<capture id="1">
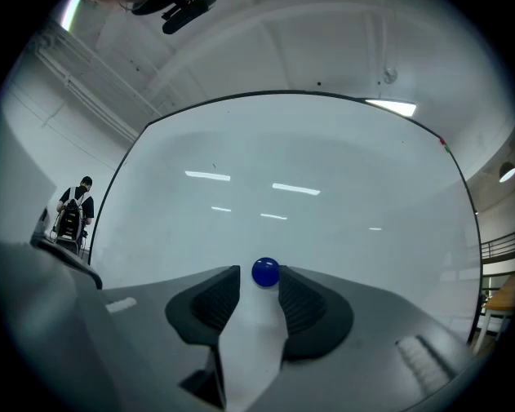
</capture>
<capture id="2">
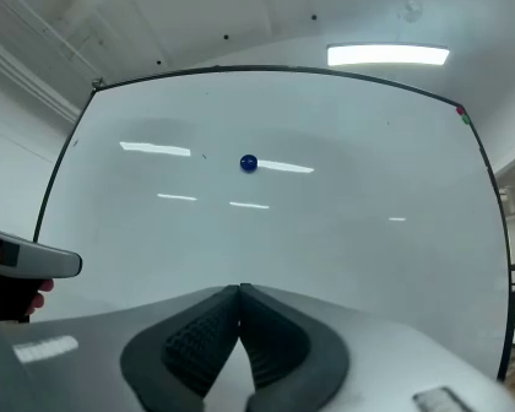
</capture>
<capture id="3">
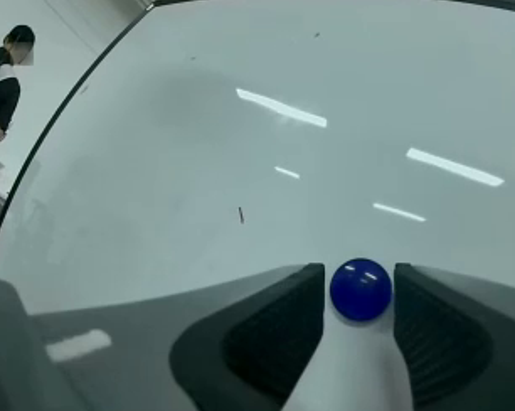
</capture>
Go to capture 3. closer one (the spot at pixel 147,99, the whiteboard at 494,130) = The whiteboard at 494,130.
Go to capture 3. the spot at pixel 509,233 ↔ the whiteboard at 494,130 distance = 6.6 centimeters.
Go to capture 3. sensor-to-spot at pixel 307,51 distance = 19.0 centimeters.
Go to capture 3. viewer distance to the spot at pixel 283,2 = 23.4 centimeters.
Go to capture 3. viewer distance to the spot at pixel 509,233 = 9.1 centimeters.
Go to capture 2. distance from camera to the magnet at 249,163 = 30.9 centimeters.
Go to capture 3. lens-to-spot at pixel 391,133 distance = 13.6 centimeters.
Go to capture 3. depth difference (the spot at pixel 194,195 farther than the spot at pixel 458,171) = 7.8 centimeters.
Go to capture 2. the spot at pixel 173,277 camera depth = 25.9 centimeters.
